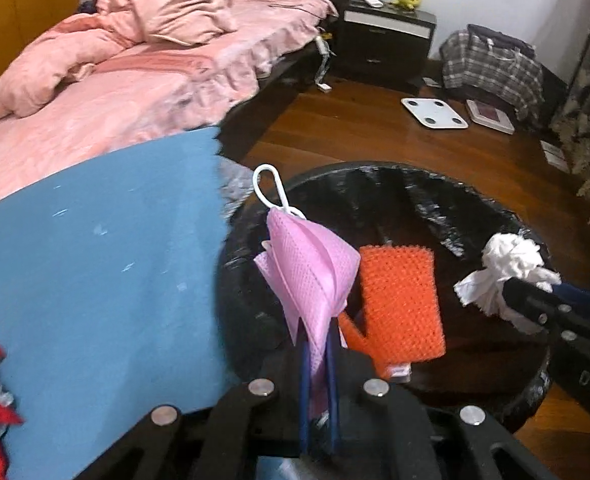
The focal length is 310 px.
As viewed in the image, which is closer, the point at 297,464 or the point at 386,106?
the point at 297,464

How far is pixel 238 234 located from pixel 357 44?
1.627 metres

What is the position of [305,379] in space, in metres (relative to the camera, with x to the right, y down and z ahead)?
(0.003, 0.039, 0.082)

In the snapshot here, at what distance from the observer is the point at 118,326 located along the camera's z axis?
0.246 meters

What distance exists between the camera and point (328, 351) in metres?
0.096

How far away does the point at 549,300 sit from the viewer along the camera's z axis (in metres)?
0.114

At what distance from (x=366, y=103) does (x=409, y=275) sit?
1.359 m

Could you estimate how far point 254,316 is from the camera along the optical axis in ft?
0.732

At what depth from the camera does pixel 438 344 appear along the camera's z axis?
0.315 meters

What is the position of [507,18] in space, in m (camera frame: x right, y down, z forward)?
(1.255, -1.386, 1.193)

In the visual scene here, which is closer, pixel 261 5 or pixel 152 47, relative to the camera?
pixel 152 47

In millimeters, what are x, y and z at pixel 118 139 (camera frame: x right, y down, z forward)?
(-396, -226, 587)

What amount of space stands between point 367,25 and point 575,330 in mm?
1740

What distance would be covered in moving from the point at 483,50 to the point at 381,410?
6.220 ft

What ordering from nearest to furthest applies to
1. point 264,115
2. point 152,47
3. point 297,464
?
point 297,464
point 152,47
point 264,115

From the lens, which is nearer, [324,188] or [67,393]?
[67,393]

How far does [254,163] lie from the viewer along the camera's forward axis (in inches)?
45.63

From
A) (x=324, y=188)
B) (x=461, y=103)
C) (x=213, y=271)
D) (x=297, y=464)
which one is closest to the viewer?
(x=297, y=464)

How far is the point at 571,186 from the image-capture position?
3.780ft

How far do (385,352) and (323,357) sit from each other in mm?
262

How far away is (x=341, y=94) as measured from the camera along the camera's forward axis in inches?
60.20

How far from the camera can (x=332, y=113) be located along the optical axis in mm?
1401

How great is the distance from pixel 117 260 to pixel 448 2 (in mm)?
2098
